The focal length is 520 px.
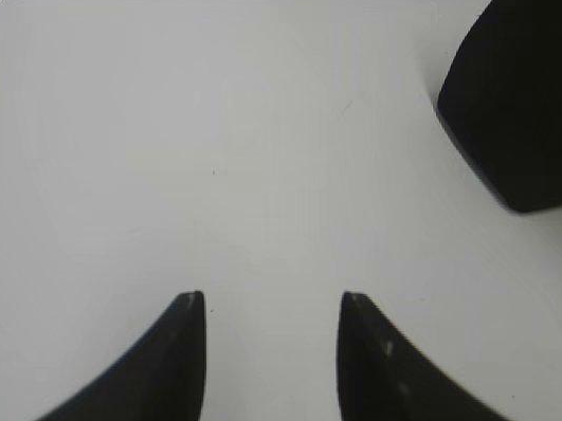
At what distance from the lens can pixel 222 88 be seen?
1.583 ft

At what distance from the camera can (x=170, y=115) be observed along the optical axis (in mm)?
451

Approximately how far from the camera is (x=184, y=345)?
0.09 meters

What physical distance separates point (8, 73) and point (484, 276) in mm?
443

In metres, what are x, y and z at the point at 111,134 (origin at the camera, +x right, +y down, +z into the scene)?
(-0.142, -0.063, 0.430)

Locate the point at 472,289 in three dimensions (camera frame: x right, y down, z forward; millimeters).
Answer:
(126, 52, 351)

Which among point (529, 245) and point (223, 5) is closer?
point (529, 245)

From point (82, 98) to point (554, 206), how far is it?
0.40 m

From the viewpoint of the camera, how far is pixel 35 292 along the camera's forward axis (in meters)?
0.33

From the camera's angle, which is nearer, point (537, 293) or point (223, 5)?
point (537, 293)

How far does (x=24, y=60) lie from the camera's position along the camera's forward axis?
0.49 metres

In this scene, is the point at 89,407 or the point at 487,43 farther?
the point at 487,43

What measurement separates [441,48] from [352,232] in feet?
0.92

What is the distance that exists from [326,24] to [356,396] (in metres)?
0.53

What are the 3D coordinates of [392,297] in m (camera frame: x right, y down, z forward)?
(0.072, 0.056, 0.342)

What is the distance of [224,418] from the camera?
28.5 centimetres

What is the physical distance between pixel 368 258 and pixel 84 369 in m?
0.19

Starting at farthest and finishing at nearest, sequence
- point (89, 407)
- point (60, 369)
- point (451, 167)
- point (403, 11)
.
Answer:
point (403, 11) → point (451, 167) → point (60, 369) → point (89, 407)

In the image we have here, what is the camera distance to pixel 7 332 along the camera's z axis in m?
0.31

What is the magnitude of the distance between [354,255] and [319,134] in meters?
0.13

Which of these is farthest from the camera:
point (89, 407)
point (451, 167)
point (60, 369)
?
point (451, 167)

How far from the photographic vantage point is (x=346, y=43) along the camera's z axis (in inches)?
21.46

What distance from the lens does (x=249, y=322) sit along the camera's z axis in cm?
32.4
